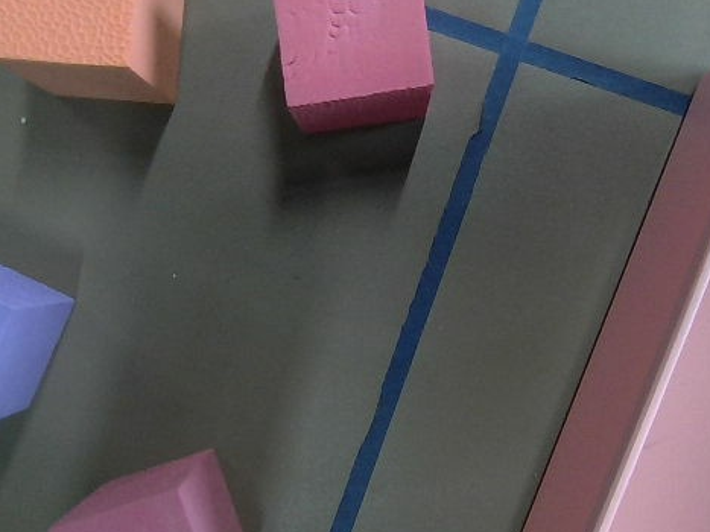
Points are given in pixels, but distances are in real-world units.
Query: What's the as-the-crow-flies distance from pixel (677, 345) to pixel (178, 221)? Reply in plain English.
Result: The vector from pixel (677, 345) to pixel (178, 221) has a length of 9.0 in.
Query: What's the as-the-crow-flies distance from pixel (596, 487) to pixel (482, 478)? Reply in plain English.
Result: The vector from pixel (596, 487) to pixel (482, 478) has a length of 3.6 in.
Query: What's the as-the-crow-flies distance from pixel (393, 240) to pixel (90, 245)? Reply in plain English.
Result: The vector from pixel (393, 240) to pixel (90, 245) has a length of 5.8 in.
Query: depth from camera for pixel (482, 478)
Reply in plain English.
Result: From the lens, pixel (482, 478) is about 13.3 in away.
Query: How far away from the viewer does pixel (393, 240) sit? Reply in plain English.
Result: Pixel (393, 240) is at a depth of 13.4 in.
Query: Compare pixel (677, 345) with pixel (178, 221): which one is closer to the camera? Reply in plain English.
Result: Depth-wise, of pixel (677, 345) and pixel (178, 221), the nearer is pixel (677, 345).
Query: What's the distance from my viewpoint to pixel (461, 269)? Reply in plain English.
Result: Pixel (461, 269) has a depth from the camera of 13.4 in.
